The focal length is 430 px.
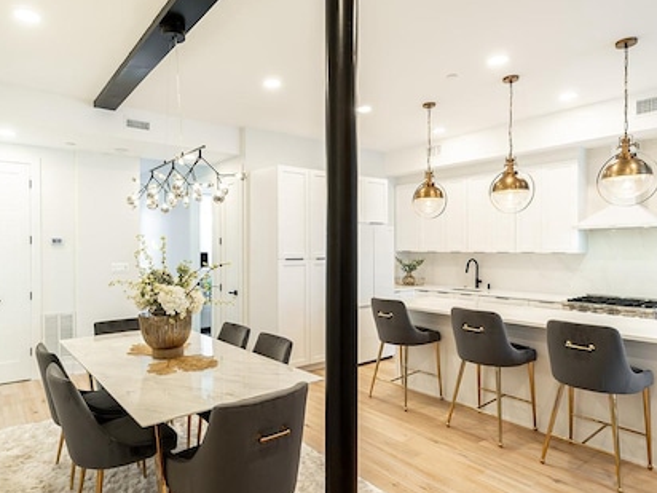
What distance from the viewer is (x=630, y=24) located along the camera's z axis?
10.2 feet

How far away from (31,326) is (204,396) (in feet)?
12.2

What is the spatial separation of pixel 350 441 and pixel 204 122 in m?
4.63

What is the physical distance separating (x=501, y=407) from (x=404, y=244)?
12.0ft

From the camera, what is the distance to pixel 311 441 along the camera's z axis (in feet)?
10.9

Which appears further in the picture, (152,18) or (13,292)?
(13,292)

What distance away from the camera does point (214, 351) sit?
2.91 meters

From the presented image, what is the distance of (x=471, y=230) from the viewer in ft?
20.3

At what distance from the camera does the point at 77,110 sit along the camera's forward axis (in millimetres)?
4046

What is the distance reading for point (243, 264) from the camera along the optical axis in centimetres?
536

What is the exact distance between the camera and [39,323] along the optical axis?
4.56 meters

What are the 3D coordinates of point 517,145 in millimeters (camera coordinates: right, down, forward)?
(2186, -1175, 5336)

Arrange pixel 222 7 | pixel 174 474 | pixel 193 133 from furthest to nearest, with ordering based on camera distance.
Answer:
pixel 193 133, pixel 222 7, pixel 174 474

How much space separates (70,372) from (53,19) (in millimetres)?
3809

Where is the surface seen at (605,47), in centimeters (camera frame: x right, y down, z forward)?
(201, -147, 343)

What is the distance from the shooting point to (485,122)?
540 cm

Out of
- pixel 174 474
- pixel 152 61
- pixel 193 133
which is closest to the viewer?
pixel 174 474

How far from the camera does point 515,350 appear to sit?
3.43m

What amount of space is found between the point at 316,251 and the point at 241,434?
3647mm

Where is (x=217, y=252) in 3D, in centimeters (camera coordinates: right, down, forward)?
(-155, 9, 580)

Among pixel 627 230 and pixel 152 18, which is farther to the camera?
pixel 627 230

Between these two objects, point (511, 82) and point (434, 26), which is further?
point (511, 82)

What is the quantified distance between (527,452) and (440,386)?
1.05 m
